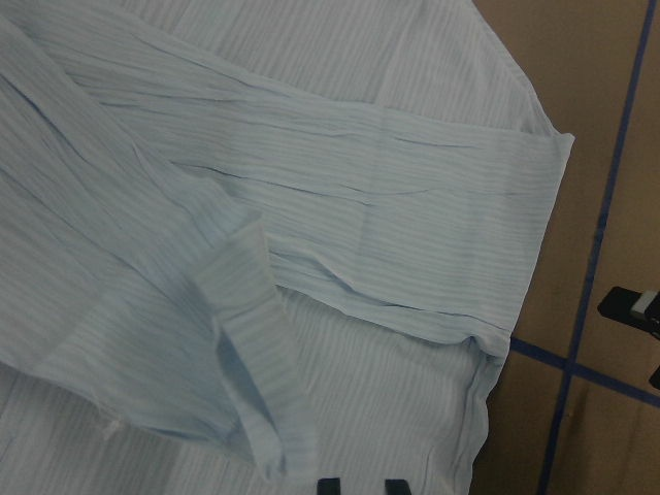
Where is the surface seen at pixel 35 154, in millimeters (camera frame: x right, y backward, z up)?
(-148, -240, 48)

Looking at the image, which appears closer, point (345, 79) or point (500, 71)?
point (345, 79)

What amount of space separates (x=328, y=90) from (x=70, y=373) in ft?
0.736

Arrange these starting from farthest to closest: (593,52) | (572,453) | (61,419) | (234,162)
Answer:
(593,52), (572,453), (234,162), (61,419)

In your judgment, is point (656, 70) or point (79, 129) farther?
point (656, 70)

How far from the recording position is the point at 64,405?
0.797 ft

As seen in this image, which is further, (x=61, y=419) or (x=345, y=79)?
(x=345, y=79)

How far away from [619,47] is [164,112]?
0.416 meters

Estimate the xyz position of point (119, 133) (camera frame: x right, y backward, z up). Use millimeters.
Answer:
(-114, -258, 63)

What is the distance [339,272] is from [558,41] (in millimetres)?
289

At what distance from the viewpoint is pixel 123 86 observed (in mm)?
261

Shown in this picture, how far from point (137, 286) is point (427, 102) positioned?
232 mm

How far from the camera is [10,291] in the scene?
0.234 meters

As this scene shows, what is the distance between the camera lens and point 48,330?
24.0 cm

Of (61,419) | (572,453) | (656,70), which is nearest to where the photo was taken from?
(61,419)

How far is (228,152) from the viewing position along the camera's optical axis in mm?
284

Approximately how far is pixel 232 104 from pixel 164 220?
0.265 ft

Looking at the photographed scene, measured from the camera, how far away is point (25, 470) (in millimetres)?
234

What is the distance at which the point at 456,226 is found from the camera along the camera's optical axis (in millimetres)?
346

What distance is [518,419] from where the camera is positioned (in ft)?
1.199

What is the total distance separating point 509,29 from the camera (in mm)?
386

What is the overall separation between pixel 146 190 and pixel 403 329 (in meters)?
0.182

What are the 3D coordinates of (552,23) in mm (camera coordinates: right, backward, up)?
(189, -407, 194)
